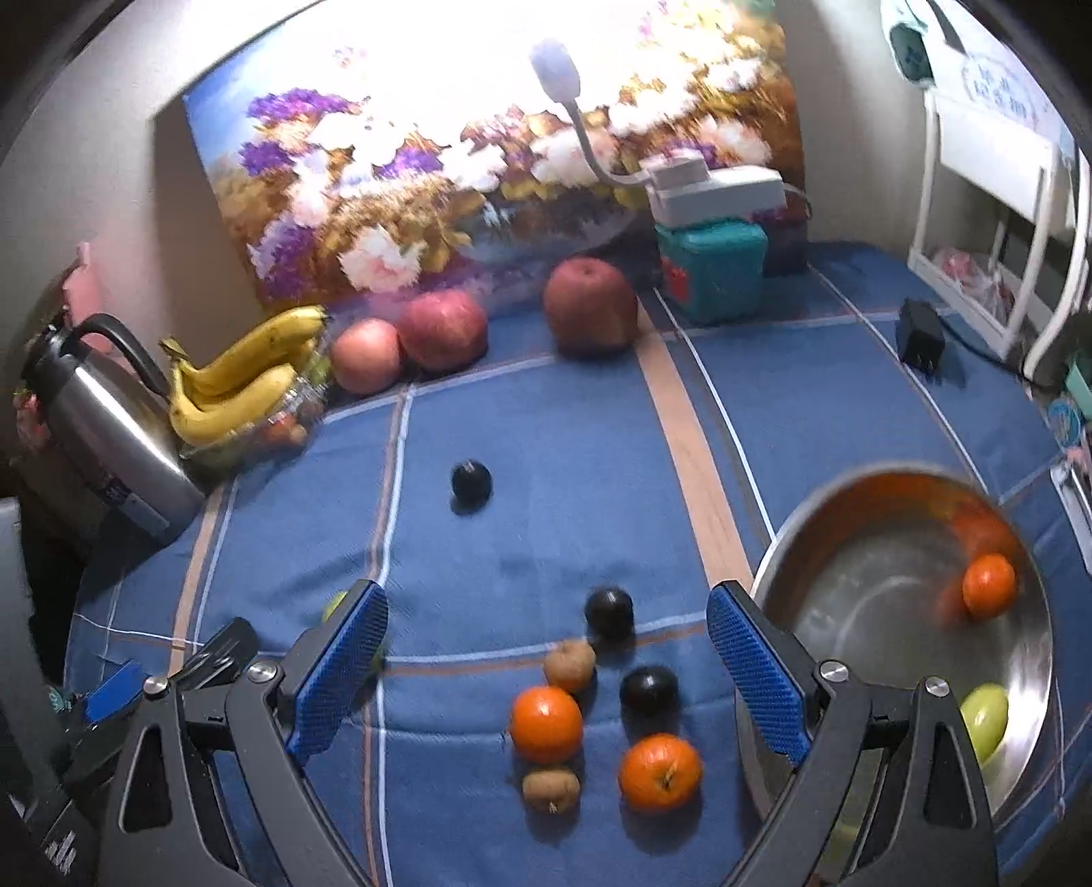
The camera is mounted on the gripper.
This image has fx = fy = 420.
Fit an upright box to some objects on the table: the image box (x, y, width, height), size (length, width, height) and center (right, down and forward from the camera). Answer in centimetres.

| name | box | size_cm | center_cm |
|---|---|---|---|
| black round fruit | [620, 666, 60, 50] | [2.6, 2.2, 2.1] | [4.7, 11.3, 16.2] |
| black round fruit | [584, 587, 50, 54] | [2.3, 2.0, 2.2] | [3.2, 8.4, 18.9] |
| black round fruit | [451, 460, 42, 48] | [2.5, 1.7, 2.0] | [-4.7, 2.6, 26.0] |

